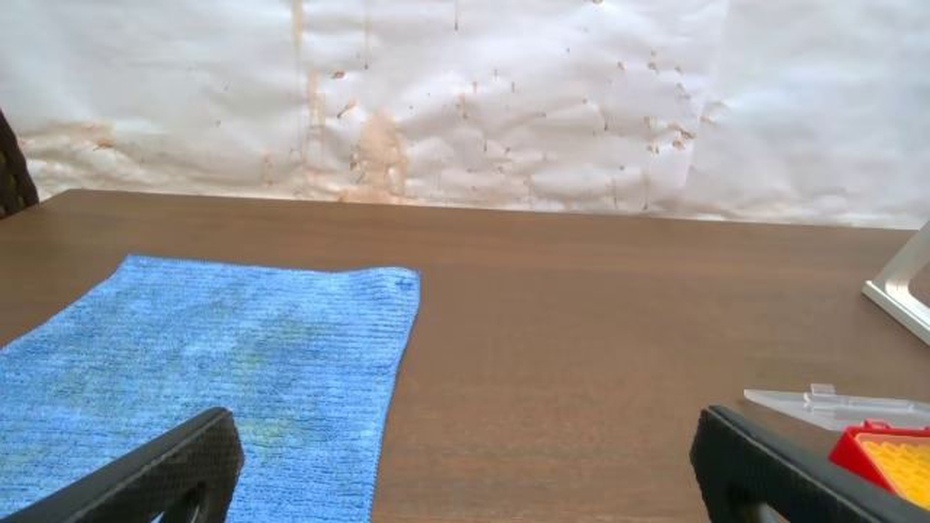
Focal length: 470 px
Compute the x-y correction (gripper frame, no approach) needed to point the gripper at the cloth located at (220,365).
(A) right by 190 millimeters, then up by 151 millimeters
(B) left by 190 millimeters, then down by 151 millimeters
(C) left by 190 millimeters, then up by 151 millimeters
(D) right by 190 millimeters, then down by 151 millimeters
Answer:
(B) left by 190 millimeters, then down by 151 millimeters
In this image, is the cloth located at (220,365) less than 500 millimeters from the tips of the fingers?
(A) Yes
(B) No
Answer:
(A) Yes
